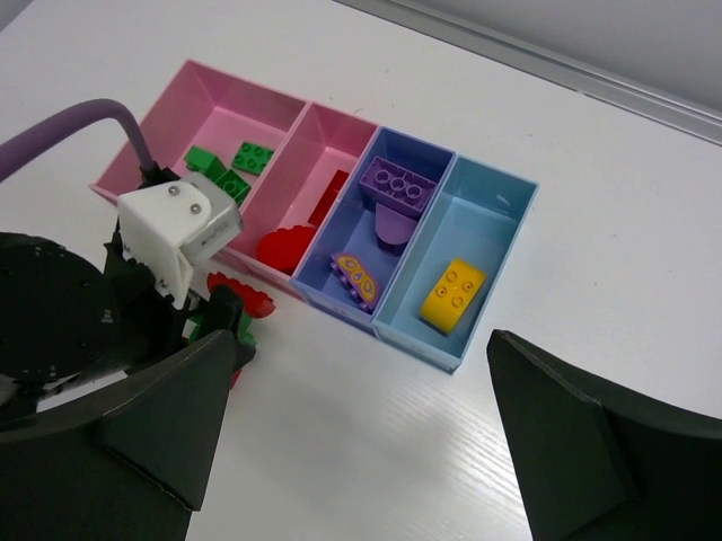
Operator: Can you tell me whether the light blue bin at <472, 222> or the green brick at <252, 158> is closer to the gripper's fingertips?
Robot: the light blue bin
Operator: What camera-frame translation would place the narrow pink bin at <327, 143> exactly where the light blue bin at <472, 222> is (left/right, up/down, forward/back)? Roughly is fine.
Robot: 14 cm to the right, then 9 cm down, then 4 cm back
